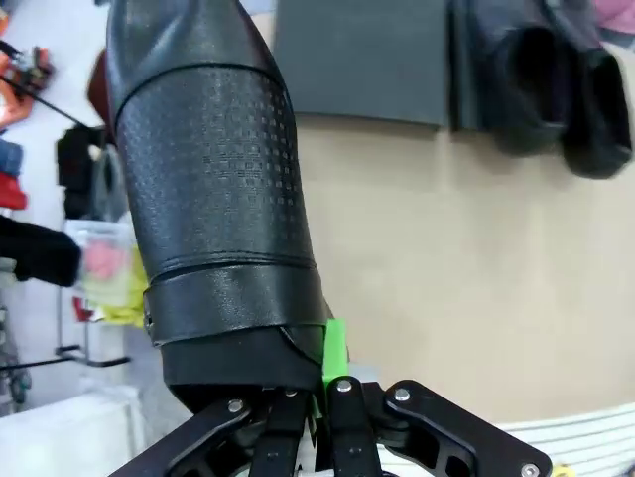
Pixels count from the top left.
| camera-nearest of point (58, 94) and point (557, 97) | Point (557, 97) |
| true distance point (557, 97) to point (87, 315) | 173.0 centimetres |
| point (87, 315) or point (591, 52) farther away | Point (87, 315) |
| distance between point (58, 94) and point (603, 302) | 275.1 centimetres |
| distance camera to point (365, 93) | 39.0 centimetres |
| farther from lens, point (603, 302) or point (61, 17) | Point (61, 17) |
